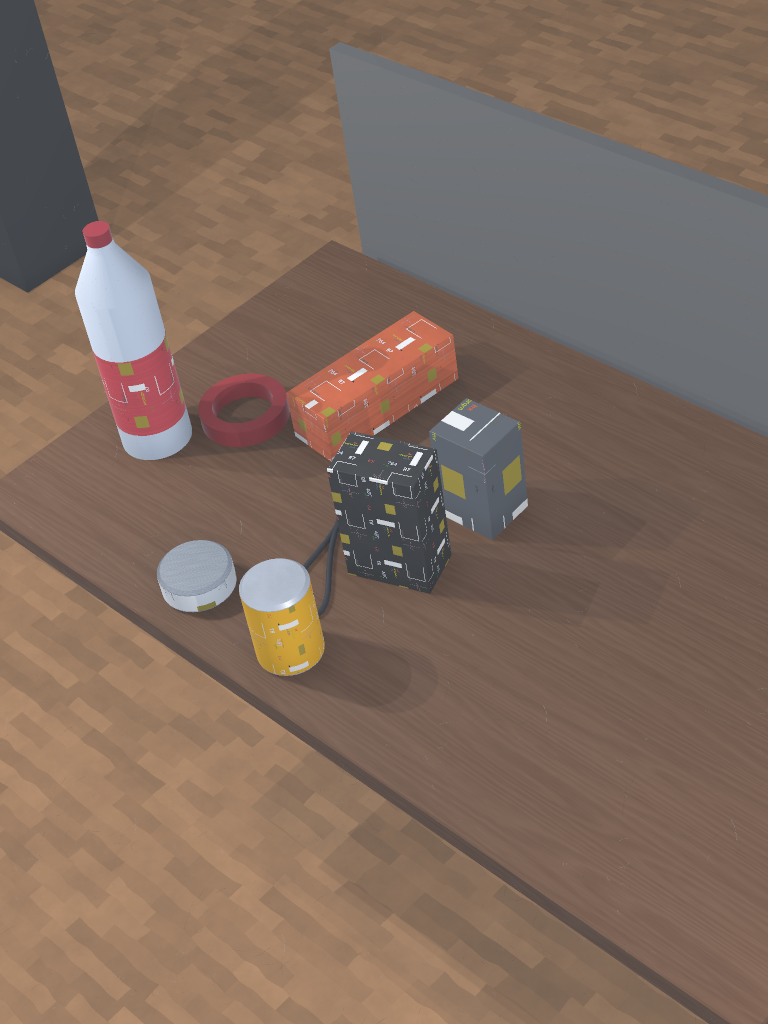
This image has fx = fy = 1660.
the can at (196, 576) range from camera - 1.83 m
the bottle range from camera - 1.92 m
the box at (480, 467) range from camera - 1.79 m
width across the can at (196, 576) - 0.08 m
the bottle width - 0.09 m
